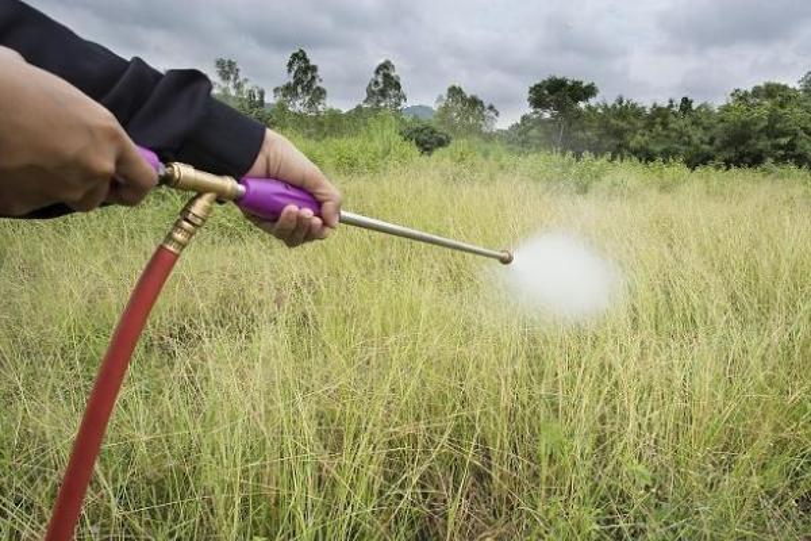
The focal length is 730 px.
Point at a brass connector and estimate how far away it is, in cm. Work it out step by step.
Location: (200, 181)
Opposite edges: (164, 172), (243, 192)
Span in the image = √((243 - 164)² + (192 - 172)²) = 81 px
True span ≈ 7.0 cm
Distance = focal length × true span / span in the image = 730 × 7.0 / 81 = 63.1 cm
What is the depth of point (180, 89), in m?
0.81
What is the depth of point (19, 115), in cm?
51.4
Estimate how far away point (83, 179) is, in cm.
54.9
